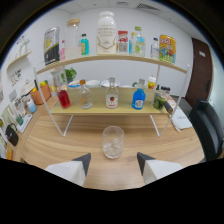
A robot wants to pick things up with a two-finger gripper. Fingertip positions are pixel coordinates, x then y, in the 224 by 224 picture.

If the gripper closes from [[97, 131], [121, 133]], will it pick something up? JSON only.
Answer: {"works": false, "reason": "slips"}

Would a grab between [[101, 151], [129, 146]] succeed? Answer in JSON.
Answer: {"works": false, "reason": "slips"}

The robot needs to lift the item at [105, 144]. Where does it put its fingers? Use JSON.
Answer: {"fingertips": [[99, 138], [126, 139]]}

